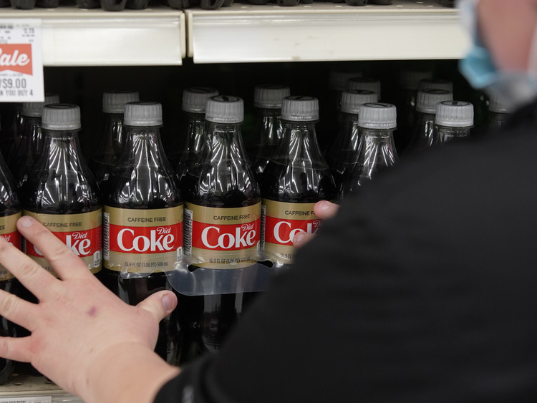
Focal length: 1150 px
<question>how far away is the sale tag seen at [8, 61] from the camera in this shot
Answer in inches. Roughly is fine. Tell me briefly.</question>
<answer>Around 34 inches.</answer>
